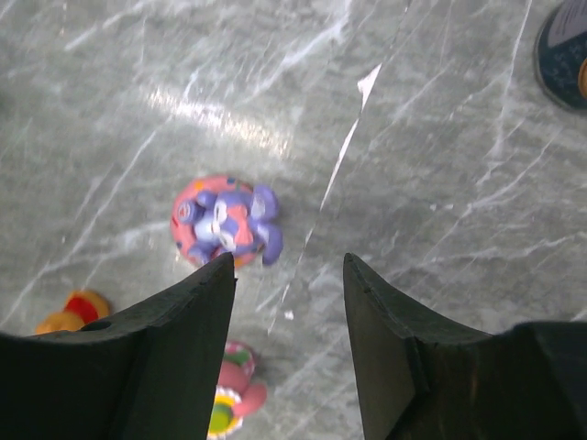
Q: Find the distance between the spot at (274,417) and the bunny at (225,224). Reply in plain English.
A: Looks like 155mm.
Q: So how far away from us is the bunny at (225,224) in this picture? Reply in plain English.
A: Estimated at 195mm.
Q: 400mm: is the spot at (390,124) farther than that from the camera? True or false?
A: False.
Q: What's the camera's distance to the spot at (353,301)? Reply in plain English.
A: 113mm or so.
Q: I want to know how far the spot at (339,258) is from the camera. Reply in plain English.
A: The spot at (339,258) sits about 243mm away.
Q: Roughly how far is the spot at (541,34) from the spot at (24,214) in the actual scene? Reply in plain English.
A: Looks like 357mm.
